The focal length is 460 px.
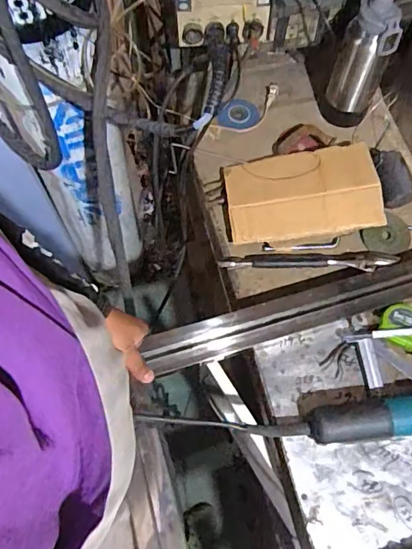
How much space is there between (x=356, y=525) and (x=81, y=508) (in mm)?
475

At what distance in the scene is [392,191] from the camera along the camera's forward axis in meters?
0.79

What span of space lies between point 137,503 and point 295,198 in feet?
1.72

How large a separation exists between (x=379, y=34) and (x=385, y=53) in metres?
0.04

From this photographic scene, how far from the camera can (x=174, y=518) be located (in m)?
0.62

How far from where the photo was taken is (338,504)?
651 millimetres

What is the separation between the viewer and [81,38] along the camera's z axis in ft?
2.50

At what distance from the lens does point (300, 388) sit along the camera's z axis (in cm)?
71.7

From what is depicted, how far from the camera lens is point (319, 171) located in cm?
81.2

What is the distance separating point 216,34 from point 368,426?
637mm

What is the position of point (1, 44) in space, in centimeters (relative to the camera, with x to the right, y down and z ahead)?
(-32.2, -36.9, 71.2)

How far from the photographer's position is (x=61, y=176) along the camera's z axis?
1.04m

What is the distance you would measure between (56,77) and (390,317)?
67.5 cm

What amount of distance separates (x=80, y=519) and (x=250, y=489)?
1161 mm

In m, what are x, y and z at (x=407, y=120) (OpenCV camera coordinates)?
(0.403, -0.313, 0.897)

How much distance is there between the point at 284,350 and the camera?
74.1 cm

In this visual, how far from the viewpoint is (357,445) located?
68.2cm

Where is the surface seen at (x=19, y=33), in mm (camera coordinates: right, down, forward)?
(-286, -377, 692)
